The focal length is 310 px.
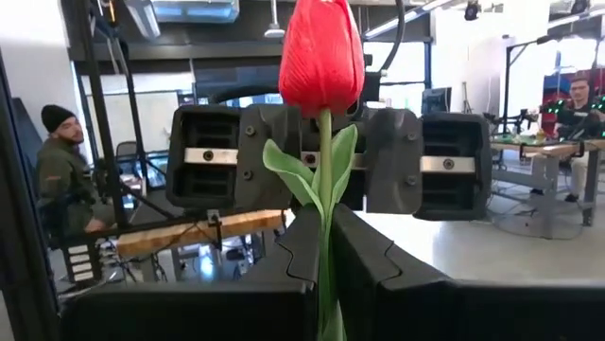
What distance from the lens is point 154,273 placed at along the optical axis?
54.86 inches

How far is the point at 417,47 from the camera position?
540.1 cm

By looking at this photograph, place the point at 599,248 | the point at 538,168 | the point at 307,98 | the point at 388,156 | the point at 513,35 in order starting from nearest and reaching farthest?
the point at 307,98 → the point at 388,156 → the point at 599,248 → the point at 538,168 → the point at 513,35

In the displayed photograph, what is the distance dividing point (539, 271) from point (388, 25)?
4285 millimetres

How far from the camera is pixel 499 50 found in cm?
528.3

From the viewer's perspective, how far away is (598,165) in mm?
2875

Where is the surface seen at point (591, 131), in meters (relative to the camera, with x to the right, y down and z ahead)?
(2.748, -0.345, 2.874)

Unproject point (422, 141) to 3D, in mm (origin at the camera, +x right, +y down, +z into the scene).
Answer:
(67, -14, 168)

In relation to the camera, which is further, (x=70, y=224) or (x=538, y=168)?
(x=538, y=168)

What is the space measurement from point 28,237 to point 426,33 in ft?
20.176

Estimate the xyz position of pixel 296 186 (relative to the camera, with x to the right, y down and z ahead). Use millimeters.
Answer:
(-2, 7, 124)

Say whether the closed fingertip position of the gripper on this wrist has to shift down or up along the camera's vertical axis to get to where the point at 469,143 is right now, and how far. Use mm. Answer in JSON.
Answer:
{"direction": "up", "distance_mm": 33}

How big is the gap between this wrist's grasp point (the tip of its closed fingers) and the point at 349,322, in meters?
0.036

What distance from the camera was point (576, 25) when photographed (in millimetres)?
4495

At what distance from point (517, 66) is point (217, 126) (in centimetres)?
483.7

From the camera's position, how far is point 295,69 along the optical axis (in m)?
0.110

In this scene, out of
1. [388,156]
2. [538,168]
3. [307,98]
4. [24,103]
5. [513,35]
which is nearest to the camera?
[307,98]

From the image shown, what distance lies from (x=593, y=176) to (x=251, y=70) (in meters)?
4.322

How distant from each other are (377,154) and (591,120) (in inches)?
150.63

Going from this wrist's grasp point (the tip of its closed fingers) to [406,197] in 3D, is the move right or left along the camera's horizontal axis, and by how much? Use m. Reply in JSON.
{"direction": "right", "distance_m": 0.045}

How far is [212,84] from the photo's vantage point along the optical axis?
4.665 meters

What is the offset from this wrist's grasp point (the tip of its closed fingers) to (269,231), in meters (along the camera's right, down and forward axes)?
(-0.170, 0.304, 1.449)

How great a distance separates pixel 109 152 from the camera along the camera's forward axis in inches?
55.34

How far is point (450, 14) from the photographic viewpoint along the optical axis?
5.261m

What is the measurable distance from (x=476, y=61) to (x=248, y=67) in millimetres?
3969

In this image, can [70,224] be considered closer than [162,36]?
Yes
